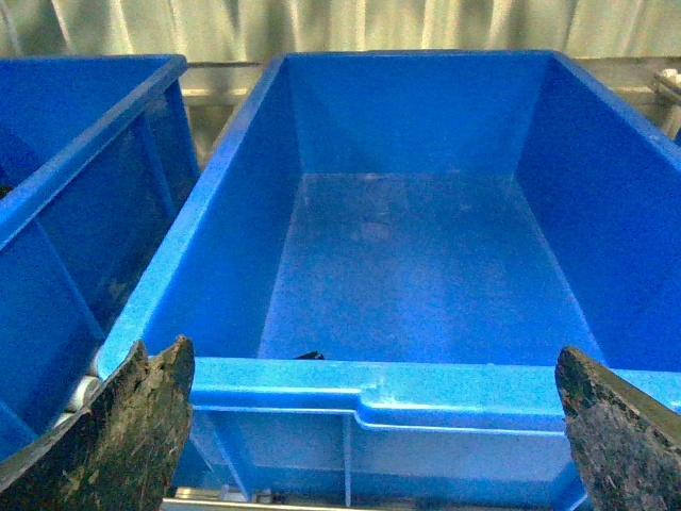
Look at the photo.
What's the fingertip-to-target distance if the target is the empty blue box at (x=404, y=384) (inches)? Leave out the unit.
2.7
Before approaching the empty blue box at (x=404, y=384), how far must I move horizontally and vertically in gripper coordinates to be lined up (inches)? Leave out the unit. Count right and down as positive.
0.7, 2.1
